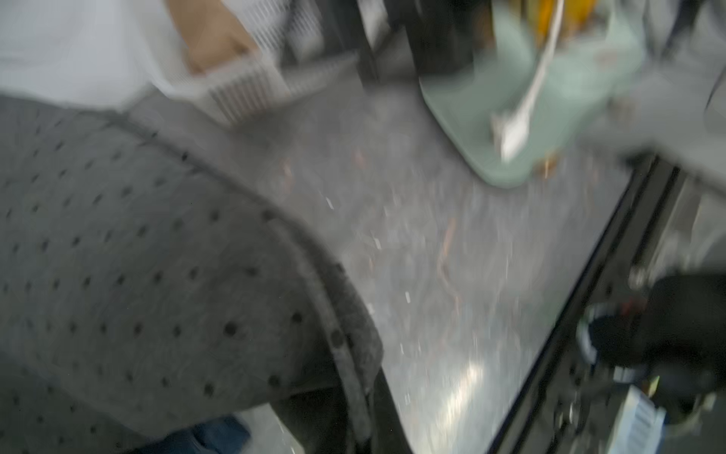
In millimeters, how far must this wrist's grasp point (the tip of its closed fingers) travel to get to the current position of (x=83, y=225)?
162

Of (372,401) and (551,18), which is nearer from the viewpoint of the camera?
(372,401)

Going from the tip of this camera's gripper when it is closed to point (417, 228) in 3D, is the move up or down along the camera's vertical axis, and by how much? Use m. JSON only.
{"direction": "up", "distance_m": 0.049}

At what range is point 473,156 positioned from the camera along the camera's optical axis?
34.8cm

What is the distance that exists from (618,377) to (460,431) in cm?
19.1

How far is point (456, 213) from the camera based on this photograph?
36.9 centimetres

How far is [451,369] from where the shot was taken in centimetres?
30.2

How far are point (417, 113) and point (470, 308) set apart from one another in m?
0.30

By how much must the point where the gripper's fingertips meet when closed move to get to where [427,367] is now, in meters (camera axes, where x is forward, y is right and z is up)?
(0.207, 0.080, -0.105)

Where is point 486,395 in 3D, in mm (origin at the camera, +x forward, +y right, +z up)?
(293, 146, -182)

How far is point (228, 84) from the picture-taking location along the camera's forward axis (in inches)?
12.91

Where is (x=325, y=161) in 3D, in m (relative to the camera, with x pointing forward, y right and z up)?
(0.397, -0.055, 0.096)

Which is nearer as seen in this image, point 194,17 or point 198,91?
point 198,91

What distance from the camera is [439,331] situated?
1.036 feet

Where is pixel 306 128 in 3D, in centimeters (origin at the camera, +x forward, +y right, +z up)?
(41.7, -8.9, 15.3)

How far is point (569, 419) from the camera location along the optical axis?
28.2 centimetres

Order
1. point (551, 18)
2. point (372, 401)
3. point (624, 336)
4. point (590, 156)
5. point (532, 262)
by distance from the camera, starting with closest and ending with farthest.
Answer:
point (372, 401)
point (551, 18)
point (624, 336)
point (532, 262)
point (590, 156)

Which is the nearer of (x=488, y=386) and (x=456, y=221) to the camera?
(x=488, y=386)

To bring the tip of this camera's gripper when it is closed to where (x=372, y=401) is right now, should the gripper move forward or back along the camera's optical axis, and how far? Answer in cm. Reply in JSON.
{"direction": "back", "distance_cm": 2.5}

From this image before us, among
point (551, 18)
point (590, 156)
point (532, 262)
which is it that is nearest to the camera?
point (551, 18)

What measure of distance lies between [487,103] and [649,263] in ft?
1.00

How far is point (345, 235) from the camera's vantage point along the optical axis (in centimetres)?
35.7

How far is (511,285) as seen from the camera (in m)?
0.34

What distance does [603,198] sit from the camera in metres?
0.38

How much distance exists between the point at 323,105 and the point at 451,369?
0.41 meters

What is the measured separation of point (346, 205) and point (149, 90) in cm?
40.9

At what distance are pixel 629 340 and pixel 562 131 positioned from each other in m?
0.22
